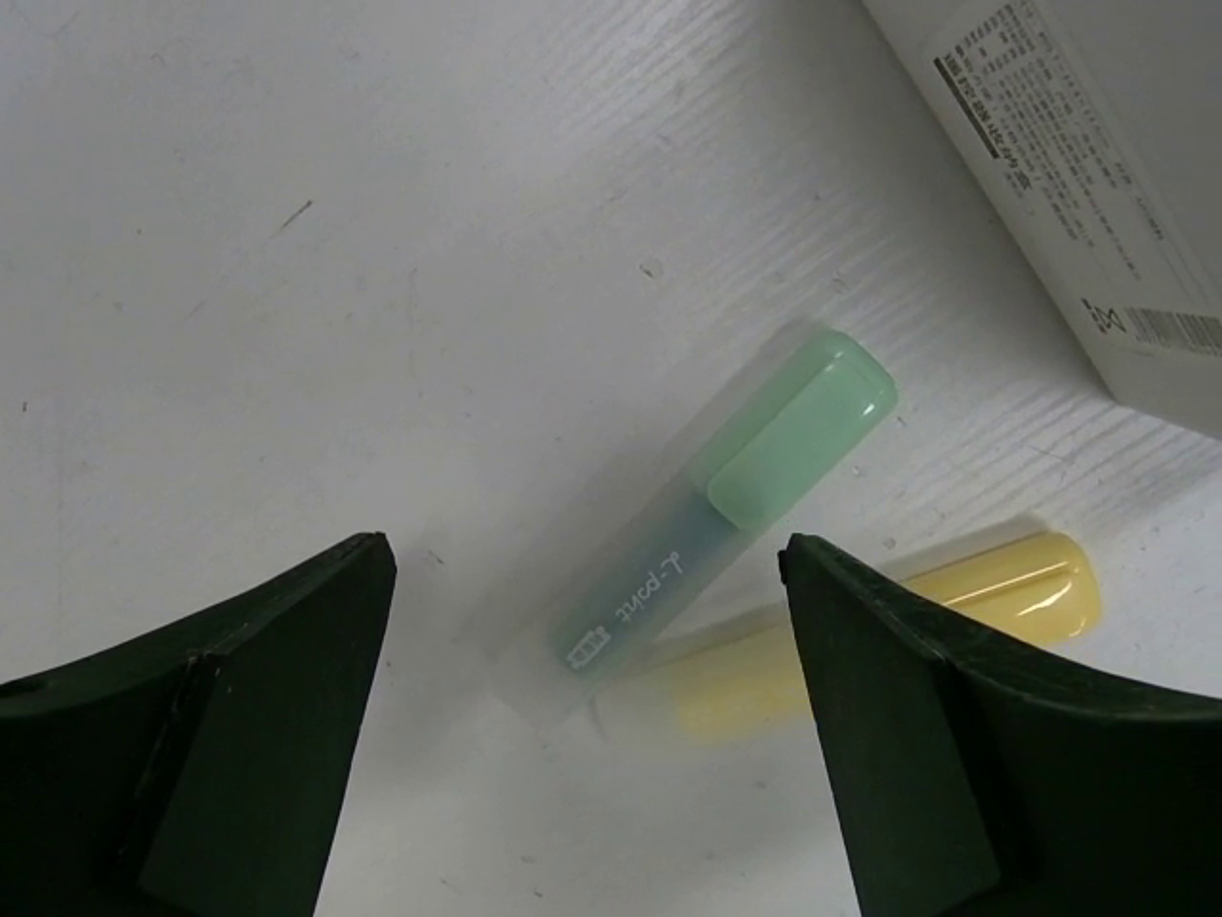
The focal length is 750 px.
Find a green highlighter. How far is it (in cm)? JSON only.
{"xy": [829, 392], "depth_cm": 15.7}
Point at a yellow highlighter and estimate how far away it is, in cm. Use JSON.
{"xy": [1033, 587], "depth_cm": 16.1}
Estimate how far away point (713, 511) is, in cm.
16.3
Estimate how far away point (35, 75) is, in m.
0.168
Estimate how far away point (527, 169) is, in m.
0.163
